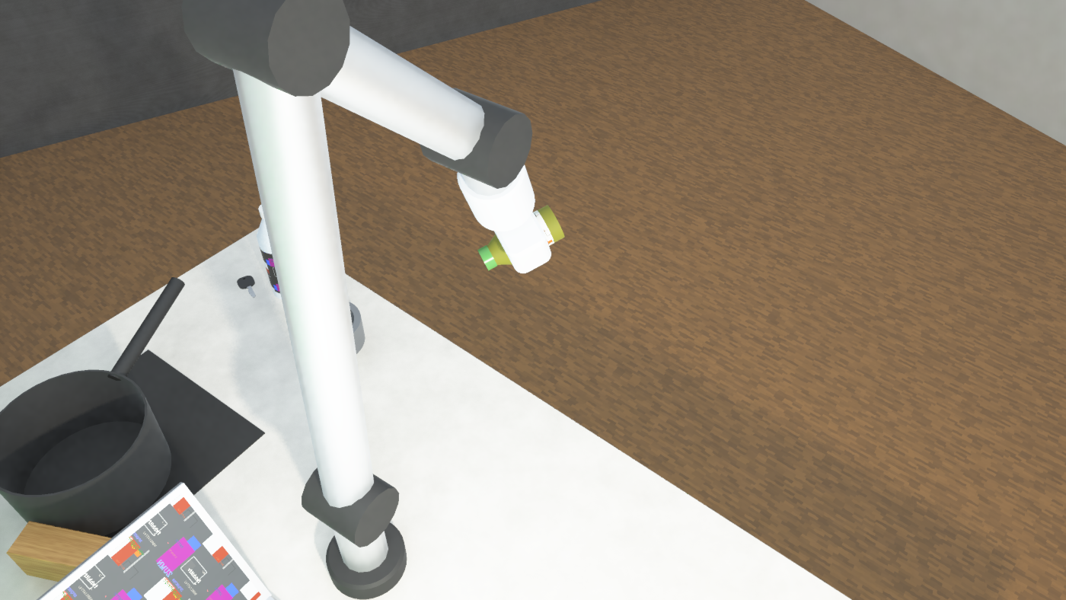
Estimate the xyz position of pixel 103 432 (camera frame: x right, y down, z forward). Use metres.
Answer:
(-0.625, 0.192, 1.179)

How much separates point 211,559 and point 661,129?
2690mm

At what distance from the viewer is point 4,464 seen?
1.070m

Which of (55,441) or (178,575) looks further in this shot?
(55,441)

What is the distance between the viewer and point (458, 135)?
725 mm

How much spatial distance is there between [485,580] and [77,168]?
2.745m

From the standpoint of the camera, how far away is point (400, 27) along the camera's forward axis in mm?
3614

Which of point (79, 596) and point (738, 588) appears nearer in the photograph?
point (79, 596)

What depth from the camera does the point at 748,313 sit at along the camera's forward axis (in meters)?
2.561

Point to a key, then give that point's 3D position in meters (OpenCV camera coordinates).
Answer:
(247, 284), at (-0.494, -0.027, 1.402)

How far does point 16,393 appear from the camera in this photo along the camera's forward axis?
123.5cm

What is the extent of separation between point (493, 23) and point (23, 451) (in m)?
3.176

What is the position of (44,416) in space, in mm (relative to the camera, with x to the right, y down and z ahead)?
(-679, 162, 1128)

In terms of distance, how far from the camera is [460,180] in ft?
2.816

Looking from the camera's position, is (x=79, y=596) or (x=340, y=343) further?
(x=79, y=596)

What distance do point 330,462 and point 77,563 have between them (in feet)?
1.299

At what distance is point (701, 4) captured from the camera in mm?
4071

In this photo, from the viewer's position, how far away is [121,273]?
2654 mm
